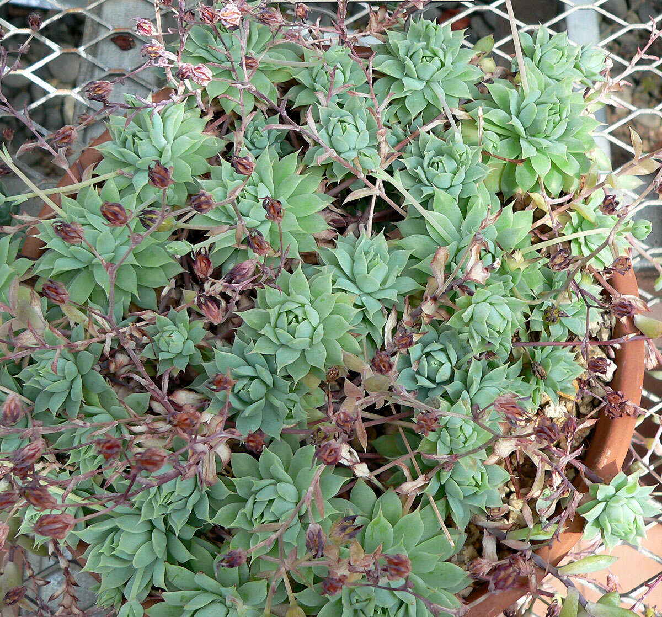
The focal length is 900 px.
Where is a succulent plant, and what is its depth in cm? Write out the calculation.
Position in the image: (110, 249)
Endpoints: (40, 224), (165, 285)
Span in the image = sqrt((165 - 40)^2 + (285 - 224)^2) = 139 px
Real span: about 6.2 cm
Depth = focal length * real span / span in the image = 900 * 6.2 / 139 = 40.1 cm
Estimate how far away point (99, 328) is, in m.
0.388
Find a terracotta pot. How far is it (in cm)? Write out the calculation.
Position in the image: (602, 435)
Endpoints: (64, 176), (615, 473)
Span in the image = sqrt((615 - 64)^2 + (473 - 176)^2) = 626 px
Real span: about 28.8 cm
Depth = focal length * real span / span in the image = 900 * 28.8 / 626 = 41.4 cm
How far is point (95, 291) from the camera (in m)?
0.405
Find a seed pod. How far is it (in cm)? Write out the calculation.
Position in the image: (54, 525)
Endpoints: (33, 527), (75, 523)
Span in the image = sqrt((75 - 33)^2 + (527 - 523)^2) = 42 px
Real span: about 1.5 cm
Depth = focal length * real span / span in the image = 900 * 1.5 / 42 = 32.1 cm
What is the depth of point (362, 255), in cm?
38.5
